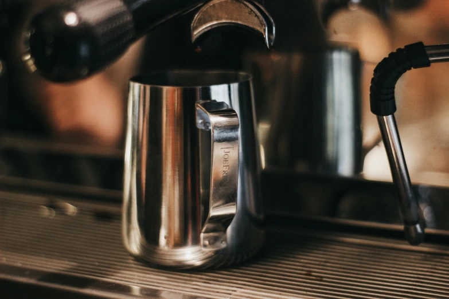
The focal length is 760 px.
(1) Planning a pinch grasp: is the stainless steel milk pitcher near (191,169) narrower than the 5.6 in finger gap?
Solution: yes
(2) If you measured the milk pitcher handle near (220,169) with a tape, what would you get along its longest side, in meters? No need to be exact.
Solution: Best guess, 0.08 m.
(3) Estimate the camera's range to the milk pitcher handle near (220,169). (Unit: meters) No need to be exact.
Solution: Its depth is about 0.41 m.
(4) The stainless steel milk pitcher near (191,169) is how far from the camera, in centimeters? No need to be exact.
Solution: It's roughly 43 cm from the lens.
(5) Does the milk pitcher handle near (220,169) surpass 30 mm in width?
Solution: no
